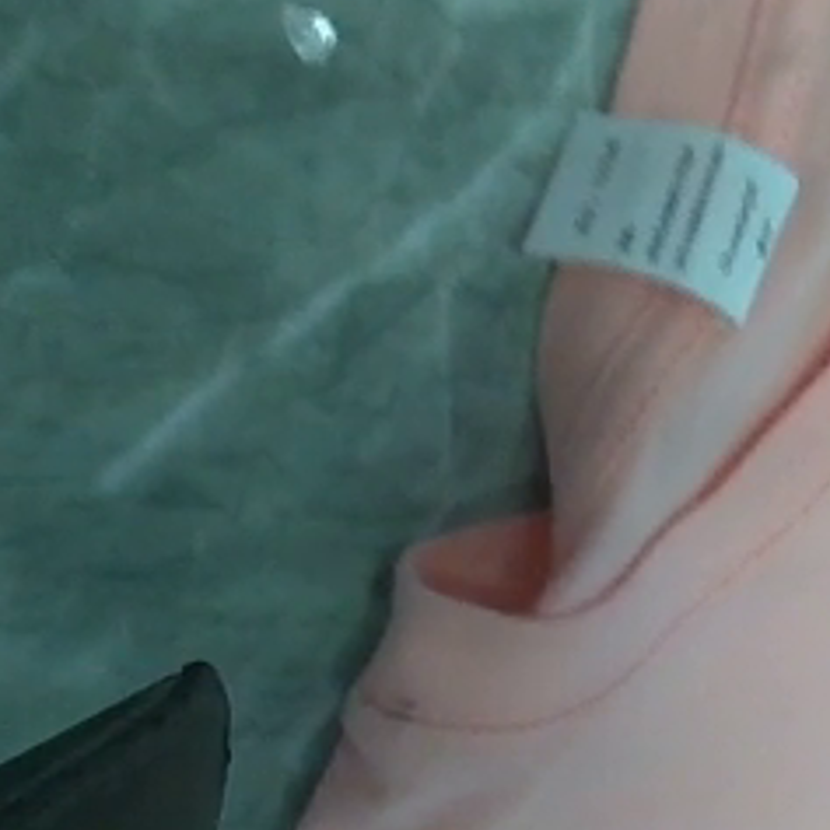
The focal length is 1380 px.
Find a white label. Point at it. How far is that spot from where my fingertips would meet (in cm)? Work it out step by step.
Where the fingertips would meet: pixel (570, 711), depth ≈ 14.9 cm
White label: pixel (660, 211), depth ≈ 19.5 cm
Forward = object depth − fingertip depth = 19.5 − 14.9 = 4.6 cm
Right of the fingertips ≈ 1.1 cm
Down from the fingertips ≈ -6.5 cm
Total distance = √(forward² + right² + down²) = √(4.6² + 1.1² + (-6.5)²) = 8.0 cm
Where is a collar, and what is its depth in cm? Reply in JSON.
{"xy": [667, 541], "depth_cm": 22.6}
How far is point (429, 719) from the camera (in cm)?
20.0
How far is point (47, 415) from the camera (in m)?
0.178
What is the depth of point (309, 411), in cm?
19.6
